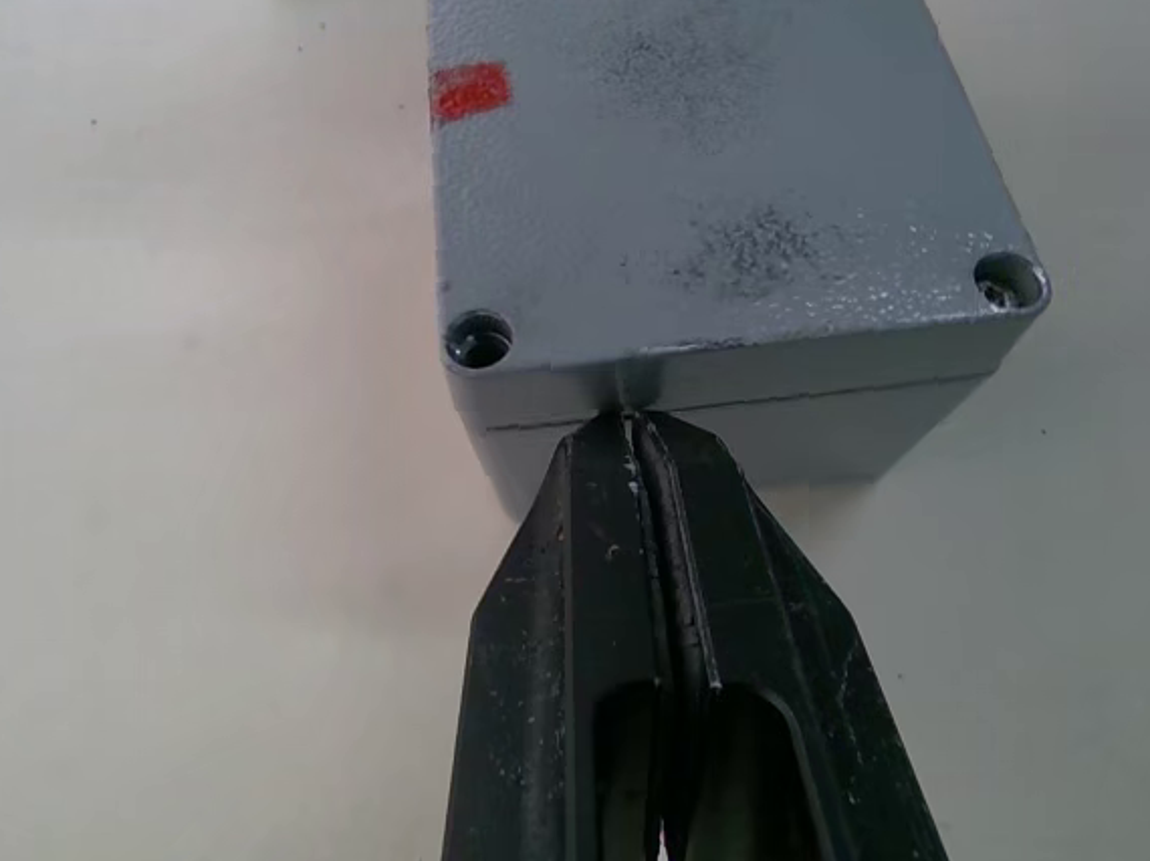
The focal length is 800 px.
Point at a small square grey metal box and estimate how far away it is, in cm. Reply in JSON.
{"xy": [727, 212], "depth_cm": 8.9}
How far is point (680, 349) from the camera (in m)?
0.082
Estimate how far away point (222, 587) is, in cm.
11.8
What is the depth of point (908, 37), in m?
0.099
